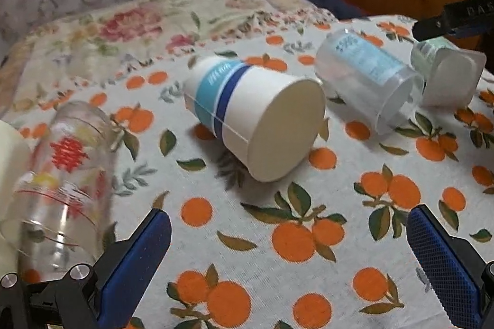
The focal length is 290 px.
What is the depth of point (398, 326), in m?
0.129
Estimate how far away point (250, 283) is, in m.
0.147
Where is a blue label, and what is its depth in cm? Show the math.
Location: (216, 86)
Opposite edges: (205, 125), (231, 60)
Apparent span = √((231 − 205)² + (125 − 60)²) = 70 px
Physical span ≈ 4.8 cm
Depth = focal length × physical span / apparent span = 290 × 4.8 / 70 = 19.9 cm
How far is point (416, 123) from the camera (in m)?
0.245
